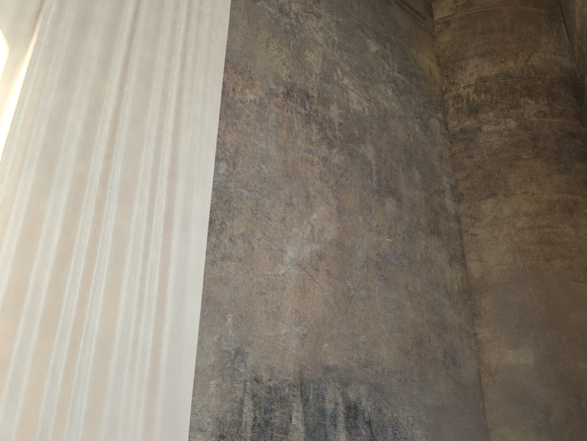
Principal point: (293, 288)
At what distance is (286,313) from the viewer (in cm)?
477

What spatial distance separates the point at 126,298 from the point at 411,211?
414 cm

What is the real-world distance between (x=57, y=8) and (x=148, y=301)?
101 inches

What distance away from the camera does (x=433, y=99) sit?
789 centimetres

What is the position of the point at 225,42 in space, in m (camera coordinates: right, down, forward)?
(-0.70, -2.55, 5.23)

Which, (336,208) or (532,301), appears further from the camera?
(532,301)

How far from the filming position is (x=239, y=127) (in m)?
5.17

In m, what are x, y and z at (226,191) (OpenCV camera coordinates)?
(-0.64, -0.92, 4.80)

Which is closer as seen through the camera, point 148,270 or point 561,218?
point 148,270

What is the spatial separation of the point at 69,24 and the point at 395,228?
13.2ft

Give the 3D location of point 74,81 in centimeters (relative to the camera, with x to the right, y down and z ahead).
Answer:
(-173, -164, 399)

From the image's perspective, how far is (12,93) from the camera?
3669mm

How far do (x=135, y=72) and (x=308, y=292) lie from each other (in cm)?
254

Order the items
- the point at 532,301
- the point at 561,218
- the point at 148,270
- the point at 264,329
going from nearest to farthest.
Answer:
the point at 148,270 → the point at 264,329 → the point at 532,301 → the point at 561,218

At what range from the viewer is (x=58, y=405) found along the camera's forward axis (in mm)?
3196

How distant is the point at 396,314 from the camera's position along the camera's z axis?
5.72 m

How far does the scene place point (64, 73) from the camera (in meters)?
3.99

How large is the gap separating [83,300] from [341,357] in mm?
2534

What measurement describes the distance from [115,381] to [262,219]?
221 centimetres

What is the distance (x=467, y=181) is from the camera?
291 inches

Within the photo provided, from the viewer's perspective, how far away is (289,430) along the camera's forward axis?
4.37 metres

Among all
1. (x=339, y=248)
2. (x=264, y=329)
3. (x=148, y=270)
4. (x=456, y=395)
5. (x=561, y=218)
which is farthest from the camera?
(x=561, y=218)

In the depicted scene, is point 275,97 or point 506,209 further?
point 506,209
